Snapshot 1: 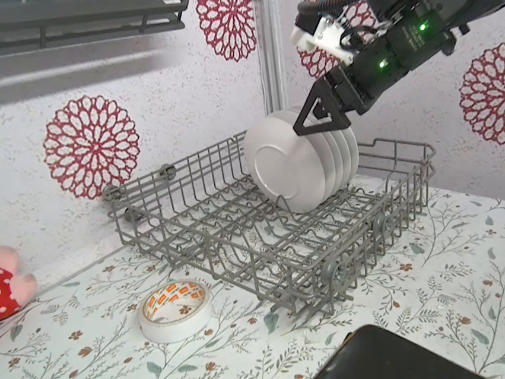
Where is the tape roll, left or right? Left.
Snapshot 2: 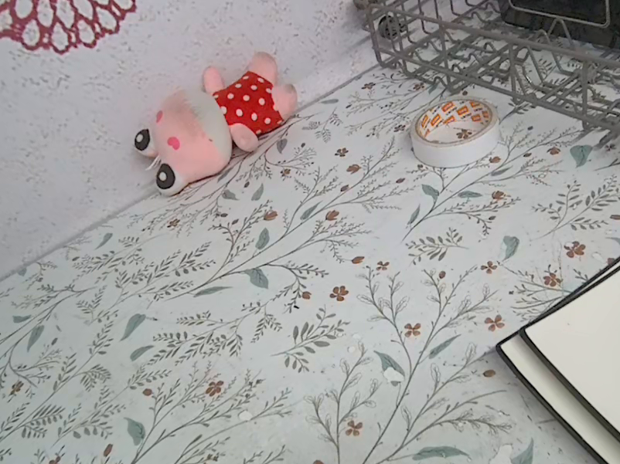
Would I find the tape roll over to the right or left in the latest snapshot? Right.
